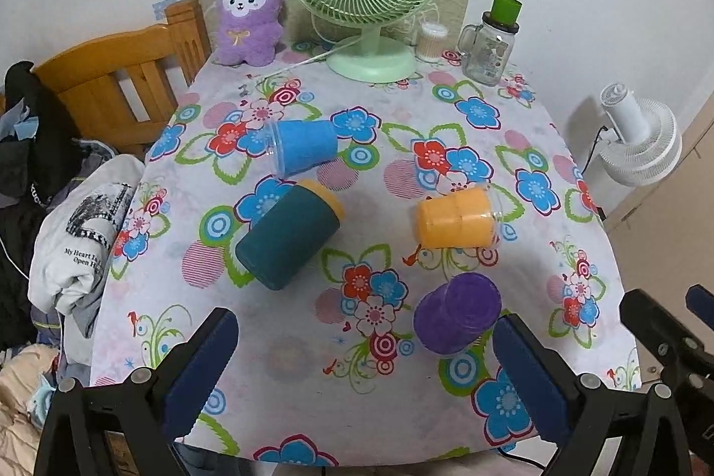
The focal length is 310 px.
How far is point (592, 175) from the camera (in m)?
1.013
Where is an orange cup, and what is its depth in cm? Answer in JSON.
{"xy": [456, 220], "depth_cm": 30.3}
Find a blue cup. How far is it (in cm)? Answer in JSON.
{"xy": [304, 147], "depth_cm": 34.6}
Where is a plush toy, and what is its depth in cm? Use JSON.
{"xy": [249, 12], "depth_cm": 43.4}
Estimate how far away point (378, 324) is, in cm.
29.7
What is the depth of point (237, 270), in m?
0.315
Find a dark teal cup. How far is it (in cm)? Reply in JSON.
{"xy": [286, 244], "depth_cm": 28.1}
